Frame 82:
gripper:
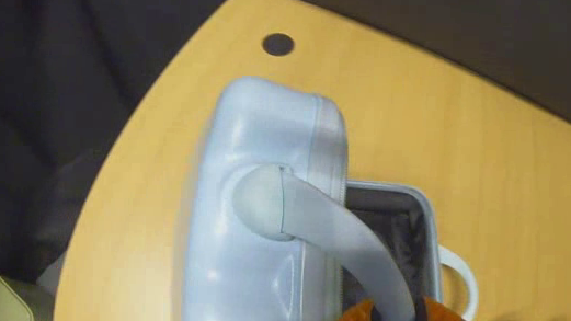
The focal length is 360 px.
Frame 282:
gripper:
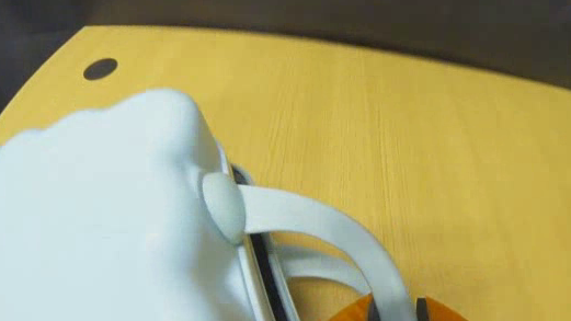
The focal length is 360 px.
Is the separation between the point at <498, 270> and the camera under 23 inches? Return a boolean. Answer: True
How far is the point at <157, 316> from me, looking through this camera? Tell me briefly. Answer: Approximately 5.0 inches.
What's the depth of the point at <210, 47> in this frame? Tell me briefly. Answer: Roughly 19.5 inches.
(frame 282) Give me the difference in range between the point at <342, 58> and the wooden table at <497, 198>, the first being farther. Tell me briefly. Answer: Approximately 6.5 inches.
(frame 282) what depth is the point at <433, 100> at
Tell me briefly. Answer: 17.1 inches from the camera.
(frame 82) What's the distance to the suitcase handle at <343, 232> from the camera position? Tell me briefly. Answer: Maybe 4.7 inches.
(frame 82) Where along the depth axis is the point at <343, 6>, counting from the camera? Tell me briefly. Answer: Maybe 21.7 inches.
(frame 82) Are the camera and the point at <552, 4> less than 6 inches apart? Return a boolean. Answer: False
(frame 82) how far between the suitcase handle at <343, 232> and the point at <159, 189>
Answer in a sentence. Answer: It comes to 14.5 inches.
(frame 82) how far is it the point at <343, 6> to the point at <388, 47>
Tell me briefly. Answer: Somewhere around 4.8 inches.
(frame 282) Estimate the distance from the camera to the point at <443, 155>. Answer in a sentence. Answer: That's 14.4 inches.
